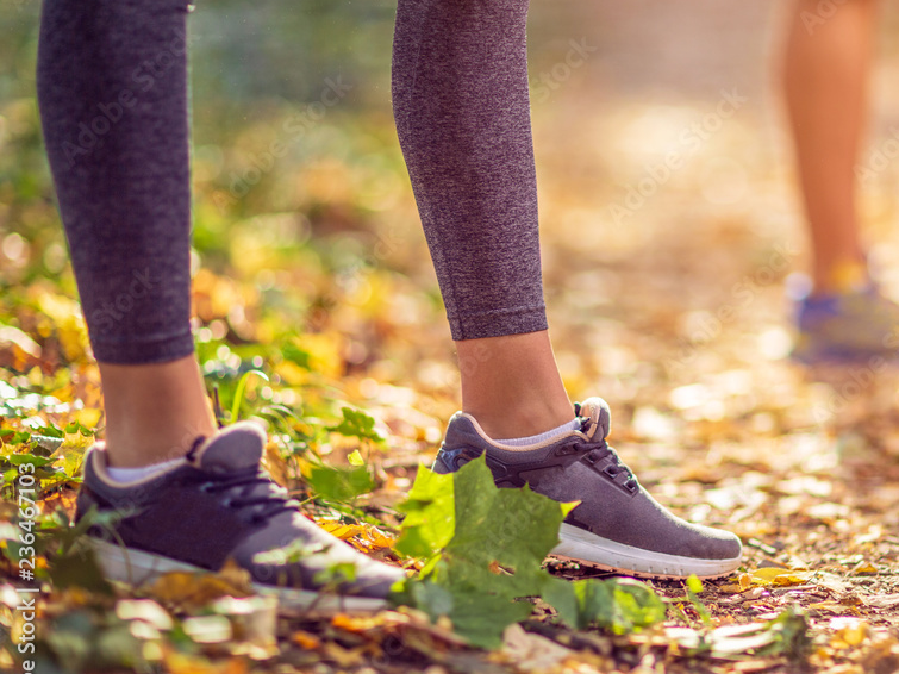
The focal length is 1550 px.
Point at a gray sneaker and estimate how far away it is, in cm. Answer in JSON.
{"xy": [228, 528], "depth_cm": 114.7}
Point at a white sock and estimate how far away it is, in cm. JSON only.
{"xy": [541, 436], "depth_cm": 126.9}
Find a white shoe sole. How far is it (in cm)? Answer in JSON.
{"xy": [160, 565], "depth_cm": 114.7}
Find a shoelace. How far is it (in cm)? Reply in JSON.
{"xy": [249, 493], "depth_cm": 116.4}
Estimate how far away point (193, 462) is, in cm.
115.6
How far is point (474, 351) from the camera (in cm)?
125.2
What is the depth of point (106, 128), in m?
1.110
